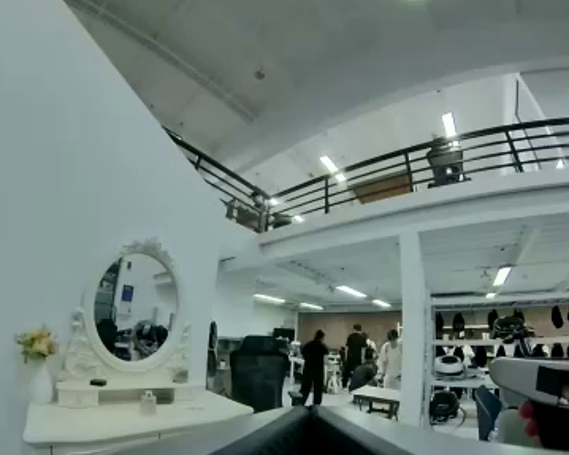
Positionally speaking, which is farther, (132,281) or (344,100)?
(344,100)

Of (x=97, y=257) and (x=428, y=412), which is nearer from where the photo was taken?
(x=97, y=257)

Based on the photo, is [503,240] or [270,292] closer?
[503,240]

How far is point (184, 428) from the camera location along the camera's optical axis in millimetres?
739

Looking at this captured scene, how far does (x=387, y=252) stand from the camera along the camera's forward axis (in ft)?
11.365

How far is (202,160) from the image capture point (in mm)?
4069

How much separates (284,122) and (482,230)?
14.333ft

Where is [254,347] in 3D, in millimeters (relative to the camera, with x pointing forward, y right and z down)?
(1970, -289, 1063)

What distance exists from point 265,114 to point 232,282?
383.7cm

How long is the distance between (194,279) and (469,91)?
5963 millimetres

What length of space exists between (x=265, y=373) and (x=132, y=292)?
1307mm

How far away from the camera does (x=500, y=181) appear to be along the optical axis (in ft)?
6.904

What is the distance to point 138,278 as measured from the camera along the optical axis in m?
1.214

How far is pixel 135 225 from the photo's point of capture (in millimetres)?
1246

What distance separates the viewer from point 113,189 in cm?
119.0

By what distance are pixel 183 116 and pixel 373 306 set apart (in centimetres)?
713.8

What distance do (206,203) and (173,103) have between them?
16.564ft

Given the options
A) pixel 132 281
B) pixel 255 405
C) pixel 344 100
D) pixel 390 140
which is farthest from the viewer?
pixel 390 140

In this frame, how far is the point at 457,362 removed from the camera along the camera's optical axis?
73.66 inches

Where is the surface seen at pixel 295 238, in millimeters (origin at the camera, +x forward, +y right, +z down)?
(3736, 168, 165)

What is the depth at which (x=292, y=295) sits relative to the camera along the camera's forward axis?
6297 millimetres

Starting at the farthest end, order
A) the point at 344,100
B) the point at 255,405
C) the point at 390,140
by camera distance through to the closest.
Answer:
the point at 390,140 > the point at 344,100 > the point at 255,405

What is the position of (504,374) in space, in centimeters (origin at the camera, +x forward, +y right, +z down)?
(11.8, 17.1, 10.4)
